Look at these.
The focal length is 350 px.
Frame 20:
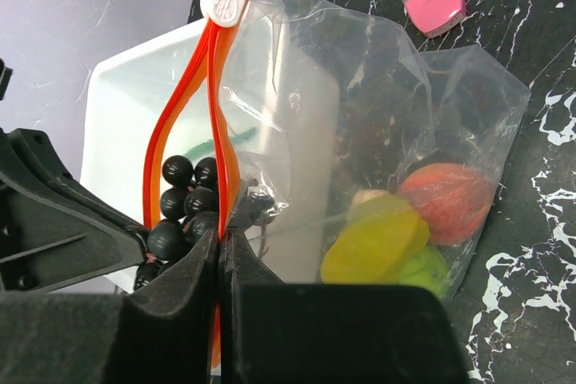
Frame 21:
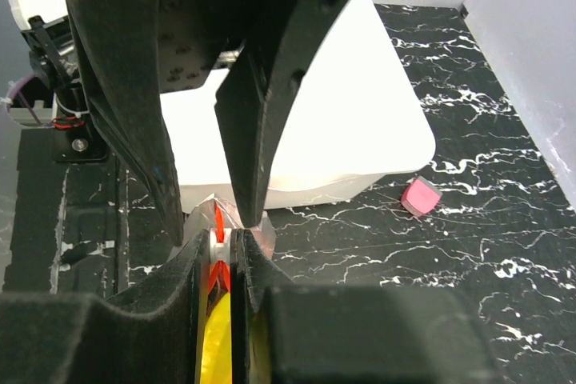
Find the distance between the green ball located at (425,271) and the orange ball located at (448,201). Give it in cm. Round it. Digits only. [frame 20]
6

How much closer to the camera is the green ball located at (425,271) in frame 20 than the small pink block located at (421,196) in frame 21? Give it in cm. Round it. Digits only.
20

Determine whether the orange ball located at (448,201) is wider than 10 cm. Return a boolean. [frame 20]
False

